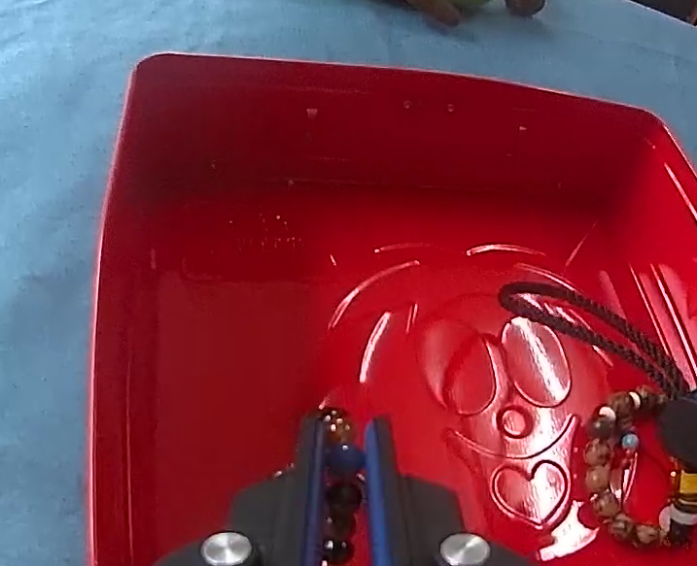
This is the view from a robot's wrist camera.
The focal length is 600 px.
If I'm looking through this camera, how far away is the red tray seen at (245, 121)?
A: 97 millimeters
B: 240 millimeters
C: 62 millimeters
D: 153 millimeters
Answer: B
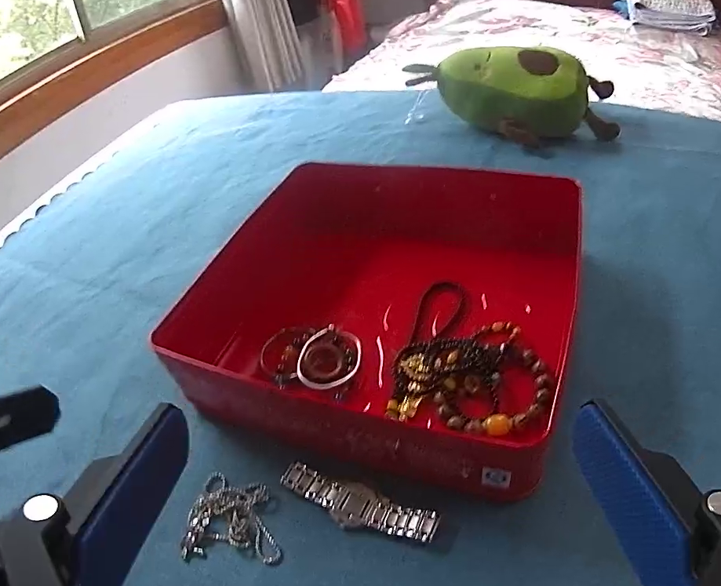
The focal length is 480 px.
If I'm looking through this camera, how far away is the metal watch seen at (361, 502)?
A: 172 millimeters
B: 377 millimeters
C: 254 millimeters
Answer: C
